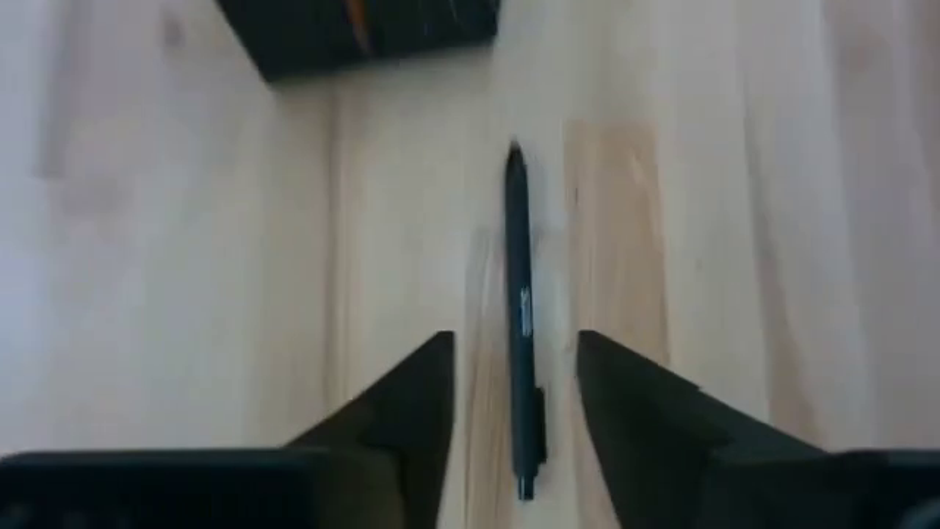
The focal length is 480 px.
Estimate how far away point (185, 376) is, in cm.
19.0
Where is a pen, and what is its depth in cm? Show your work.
Pixel: (517, 324)
Edge pixels: (518, 146), (530, 499)
Apparent size = √((530 - 518)² + (499 - 146)²) = 353 px
True size ≈ 15.0 cm
Distance from the camera = focal length × true size / apparent size = 480 × 15.0 / 353 = 20.4 cm
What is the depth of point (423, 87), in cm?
21.8
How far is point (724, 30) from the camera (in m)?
0.236
